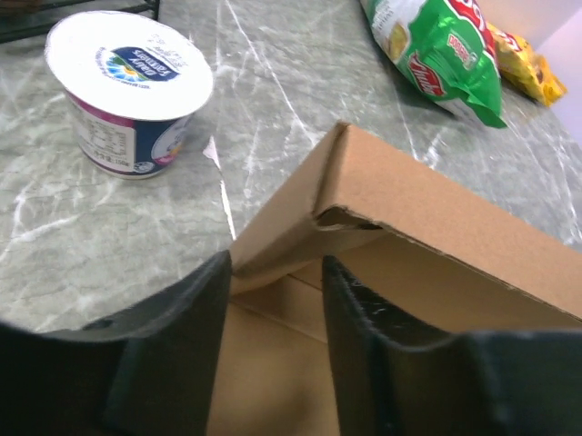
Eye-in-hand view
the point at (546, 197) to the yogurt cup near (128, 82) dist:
46 cm
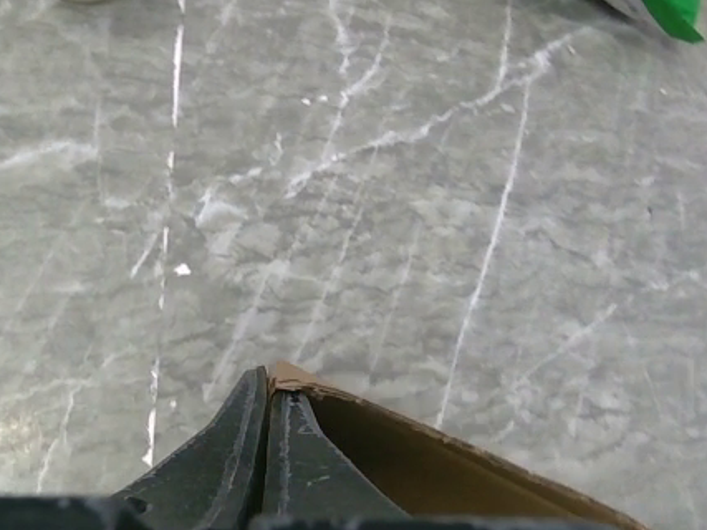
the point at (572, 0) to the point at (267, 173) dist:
28 cm
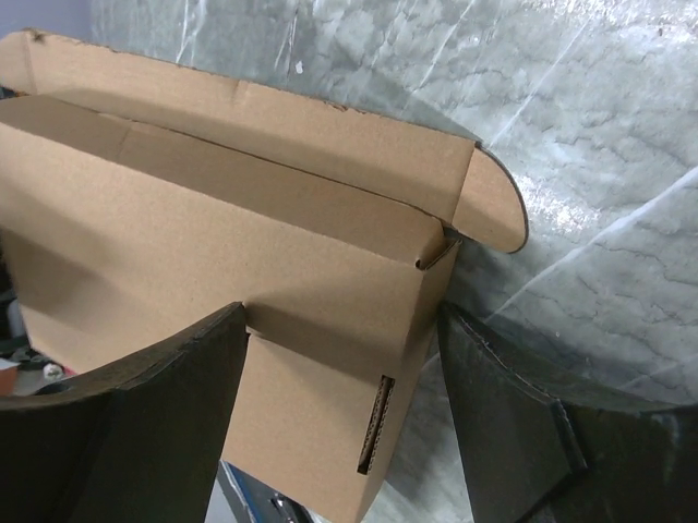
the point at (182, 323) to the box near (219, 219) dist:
5 cm
